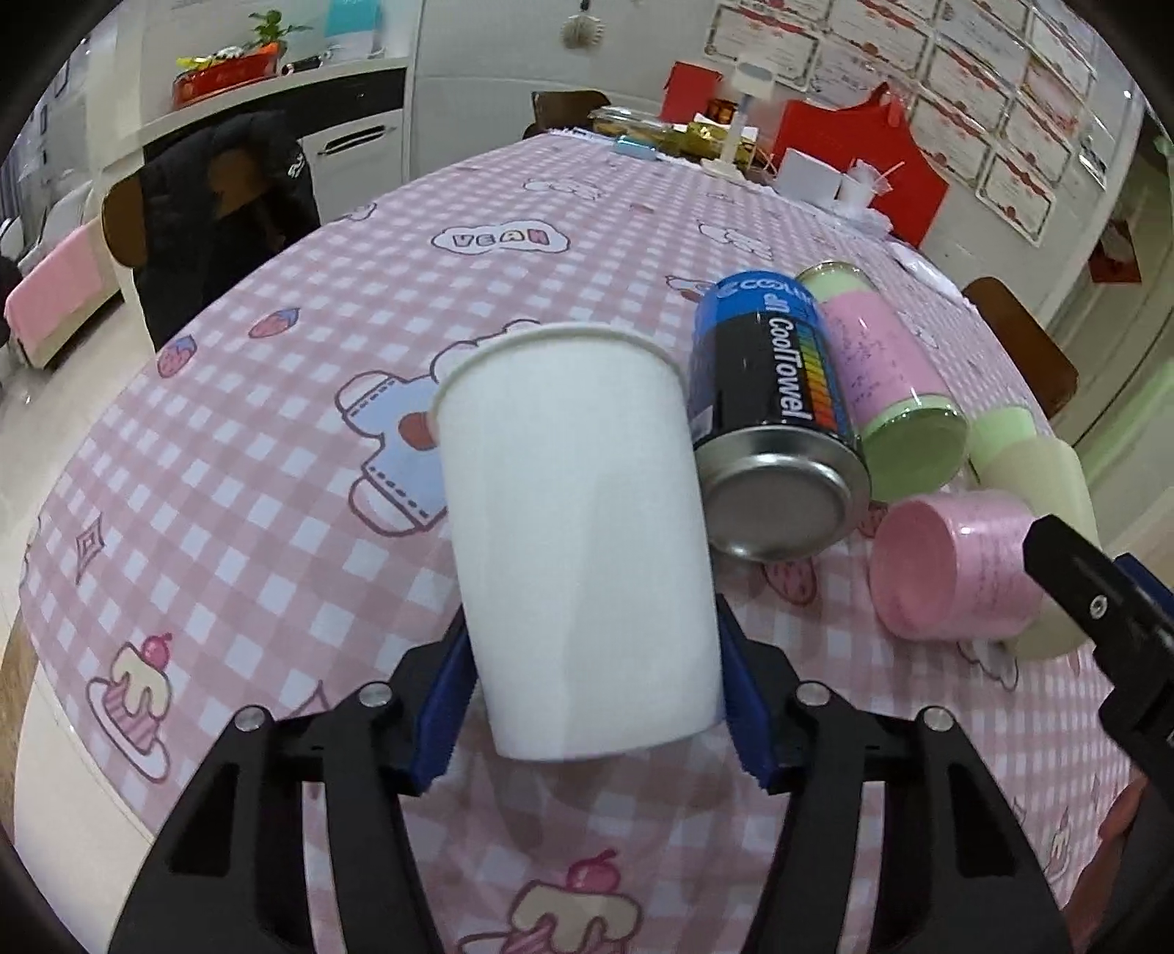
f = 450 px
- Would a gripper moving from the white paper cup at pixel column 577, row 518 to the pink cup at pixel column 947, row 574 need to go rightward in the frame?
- yes
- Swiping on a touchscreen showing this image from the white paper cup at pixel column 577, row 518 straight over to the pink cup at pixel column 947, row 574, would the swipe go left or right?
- right
